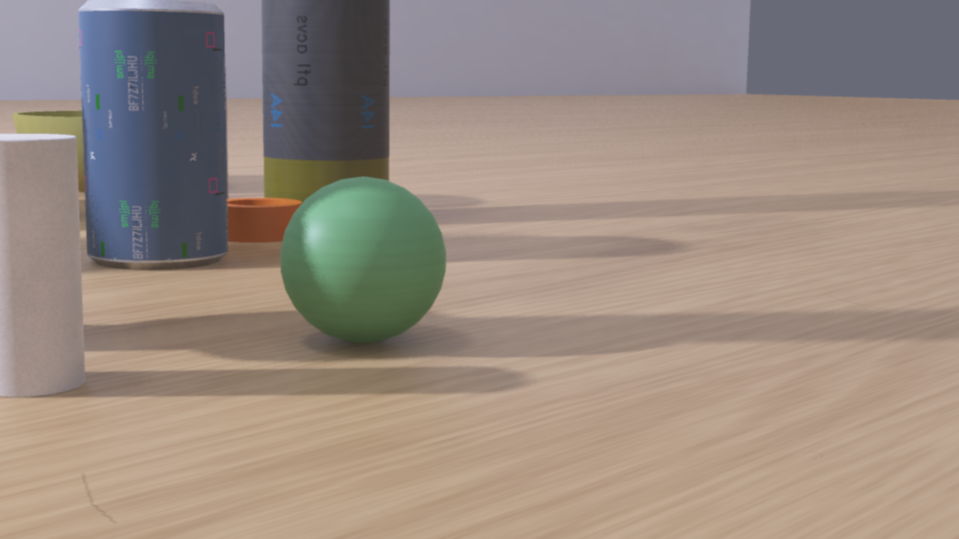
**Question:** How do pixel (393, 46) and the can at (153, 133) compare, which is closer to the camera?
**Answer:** the can at (153, 133)

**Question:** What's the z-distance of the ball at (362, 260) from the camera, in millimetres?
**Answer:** 403 millimeters

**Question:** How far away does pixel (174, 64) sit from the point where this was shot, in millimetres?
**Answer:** 564 millimeters

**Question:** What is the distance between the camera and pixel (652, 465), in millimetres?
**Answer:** 303 millimeters

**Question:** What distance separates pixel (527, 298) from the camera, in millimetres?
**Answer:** 521 millimeters

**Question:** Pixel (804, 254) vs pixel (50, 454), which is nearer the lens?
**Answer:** pixel (50, 454)

